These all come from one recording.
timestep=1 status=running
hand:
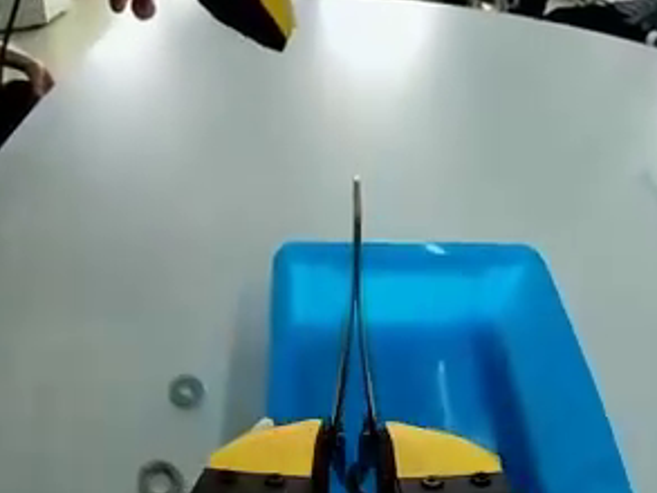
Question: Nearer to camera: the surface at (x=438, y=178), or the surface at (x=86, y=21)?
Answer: the surface at (x=438, y=178)

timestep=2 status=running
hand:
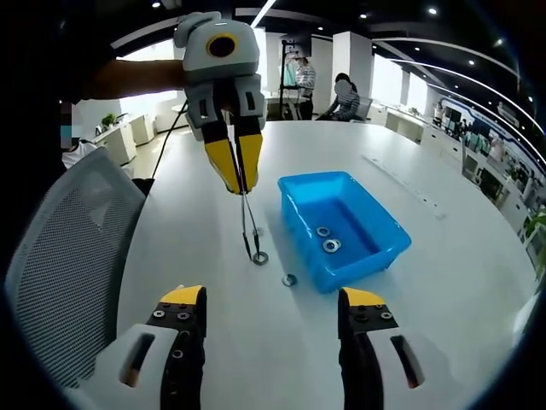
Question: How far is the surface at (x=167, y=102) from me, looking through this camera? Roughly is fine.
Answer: 312 cm

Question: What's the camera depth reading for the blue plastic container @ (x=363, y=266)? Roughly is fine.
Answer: 15 cm

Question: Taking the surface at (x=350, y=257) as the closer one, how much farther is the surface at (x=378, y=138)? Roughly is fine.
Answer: 45 cm

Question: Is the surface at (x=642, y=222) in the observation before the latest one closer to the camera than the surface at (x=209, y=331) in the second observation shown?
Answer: no

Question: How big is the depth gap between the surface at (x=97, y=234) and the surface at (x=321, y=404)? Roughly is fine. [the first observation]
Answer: 7 cm

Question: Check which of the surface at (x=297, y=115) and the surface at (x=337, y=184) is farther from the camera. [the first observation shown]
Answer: the surface at (x=297, y=115)

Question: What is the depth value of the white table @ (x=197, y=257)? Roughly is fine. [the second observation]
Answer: 21 cm

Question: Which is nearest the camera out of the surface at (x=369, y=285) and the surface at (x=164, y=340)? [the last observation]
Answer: the surface at (x=164, y=340)

